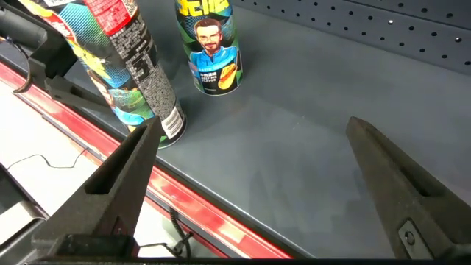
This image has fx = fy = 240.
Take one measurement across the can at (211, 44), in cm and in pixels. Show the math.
Real size ~ 5.9 cm
Edge pixels: (184, 50), (238, 39)
Size in pixels = sqrt((238 - 184)**2 + (50 - 39)**2) = 55 px
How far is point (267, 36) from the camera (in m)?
0.345
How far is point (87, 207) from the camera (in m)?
0.068
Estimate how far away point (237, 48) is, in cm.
26.9
